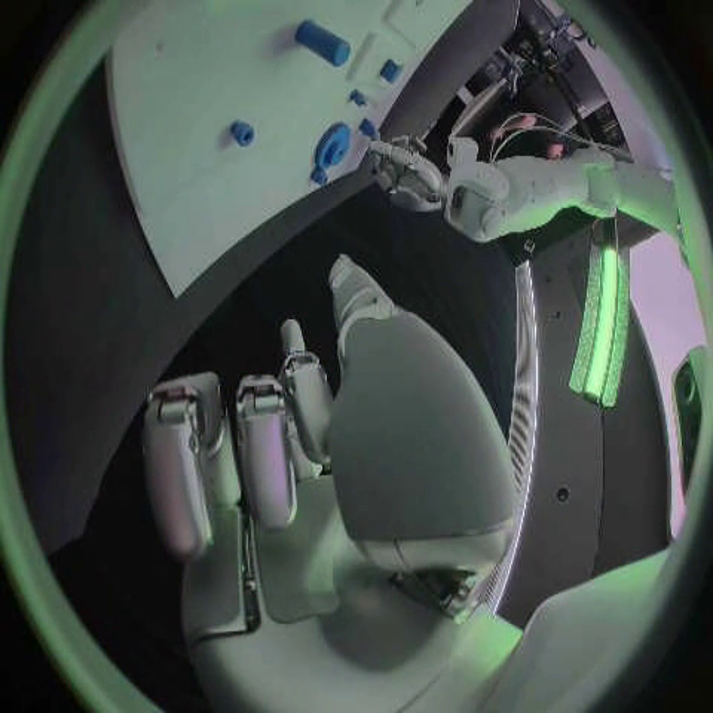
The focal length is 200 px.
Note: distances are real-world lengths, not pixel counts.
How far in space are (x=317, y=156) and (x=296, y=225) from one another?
0.478ft

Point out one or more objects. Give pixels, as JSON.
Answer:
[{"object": "board", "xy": [177, 150]}]

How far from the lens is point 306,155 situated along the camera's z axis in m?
0.200

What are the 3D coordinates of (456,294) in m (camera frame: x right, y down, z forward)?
(0.664, -0.308, 1.130)

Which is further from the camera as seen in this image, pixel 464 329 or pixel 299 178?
pixel 464 329

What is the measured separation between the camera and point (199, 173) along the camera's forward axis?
9.7 centimetres

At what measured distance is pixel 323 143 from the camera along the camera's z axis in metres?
0.197

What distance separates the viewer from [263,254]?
12.40 inches

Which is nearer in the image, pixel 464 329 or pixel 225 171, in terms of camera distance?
pixel 225 171

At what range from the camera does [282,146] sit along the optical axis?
155 mm

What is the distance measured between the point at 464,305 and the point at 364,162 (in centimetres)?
105.2

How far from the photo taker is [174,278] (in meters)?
0.149

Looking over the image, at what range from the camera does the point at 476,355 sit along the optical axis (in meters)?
1.119

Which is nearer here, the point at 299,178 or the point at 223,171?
the point at 223,171

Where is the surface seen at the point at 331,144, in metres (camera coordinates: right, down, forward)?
(-0.024, -0.219, 0.203)

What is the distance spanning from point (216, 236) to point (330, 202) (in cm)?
31.1

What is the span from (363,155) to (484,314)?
4.572 ft

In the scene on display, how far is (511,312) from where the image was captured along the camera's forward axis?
1.687 m
